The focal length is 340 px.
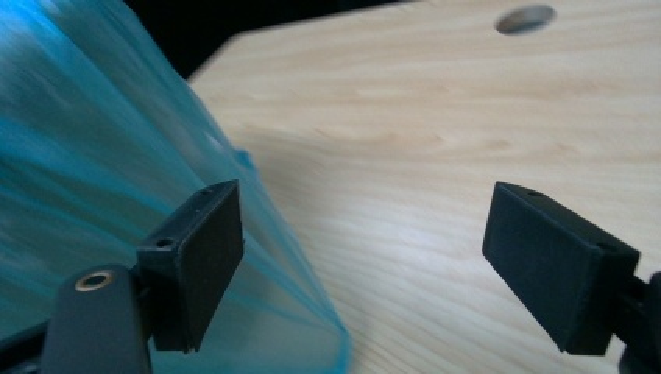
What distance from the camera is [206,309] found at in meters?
0.077

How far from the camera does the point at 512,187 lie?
9.3 centimetres

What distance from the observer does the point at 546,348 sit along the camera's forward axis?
159 mm

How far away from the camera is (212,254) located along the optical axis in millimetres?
82

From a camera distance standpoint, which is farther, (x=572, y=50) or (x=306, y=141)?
(x=306, y=141)

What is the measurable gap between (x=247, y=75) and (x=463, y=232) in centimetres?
44.3

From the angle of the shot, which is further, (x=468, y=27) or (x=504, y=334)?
(x=468, y=27)

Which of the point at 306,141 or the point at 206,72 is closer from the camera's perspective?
the point at 306,141

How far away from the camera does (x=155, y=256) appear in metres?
0.064

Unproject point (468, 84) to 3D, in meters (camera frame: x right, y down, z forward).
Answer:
(0.123, -0.090, 0.299)

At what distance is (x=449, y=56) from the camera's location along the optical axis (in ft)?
1.107

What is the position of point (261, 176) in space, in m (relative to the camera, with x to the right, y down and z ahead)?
(-0.070, -0.010, 0.346)

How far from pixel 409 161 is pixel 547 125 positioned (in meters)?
0.099

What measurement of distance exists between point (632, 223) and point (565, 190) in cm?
3.5

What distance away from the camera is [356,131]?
325 mm

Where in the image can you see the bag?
[100, 141]

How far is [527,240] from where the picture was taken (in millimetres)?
83

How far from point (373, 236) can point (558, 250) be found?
0.559 feet
